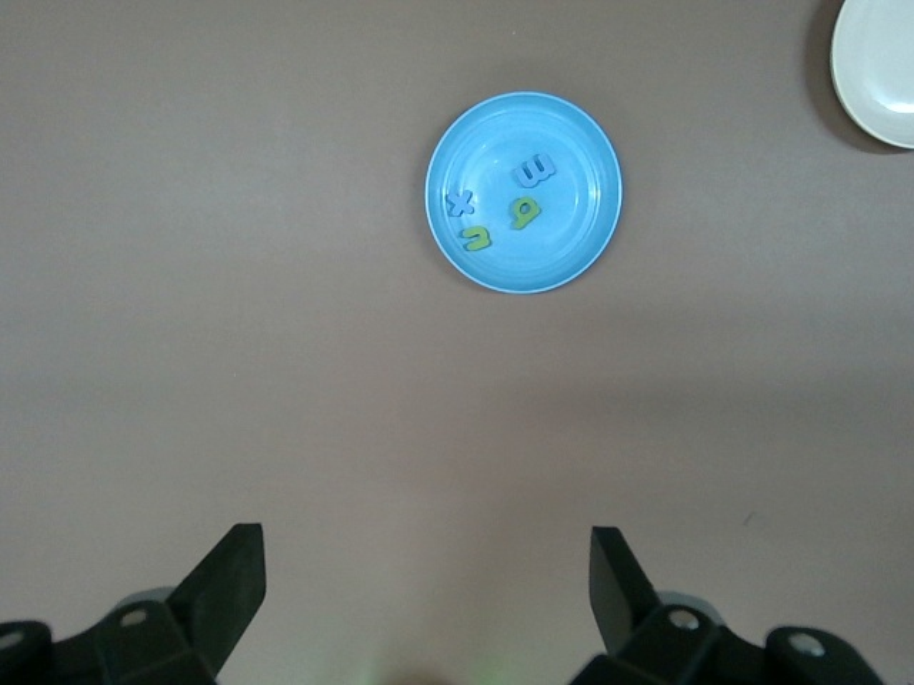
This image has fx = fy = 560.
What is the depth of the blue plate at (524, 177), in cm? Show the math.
True span ≈ 19.9 cm
Opposite edges: (524, 93), (524, 293)
Span in pixels = 293 − 93 = 200 px
Distance from the camera = focal length × true span / span in pixels = 560 × 19.9 / 200 = 55.7 cm
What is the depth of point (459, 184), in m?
0.574
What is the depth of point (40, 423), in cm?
63.9
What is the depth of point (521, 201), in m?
0.577
